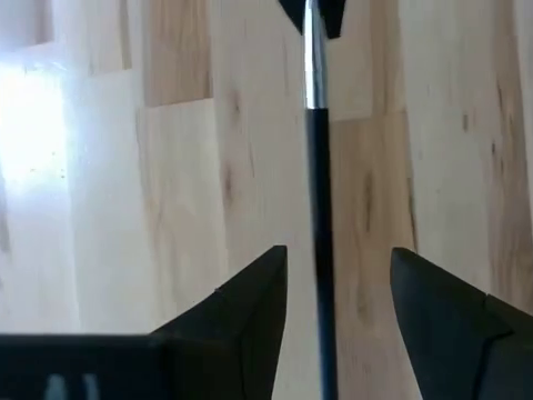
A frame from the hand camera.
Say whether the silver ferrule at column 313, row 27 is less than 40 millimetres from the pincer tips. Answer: no
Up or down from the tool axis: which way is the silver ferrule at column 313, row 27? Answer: up
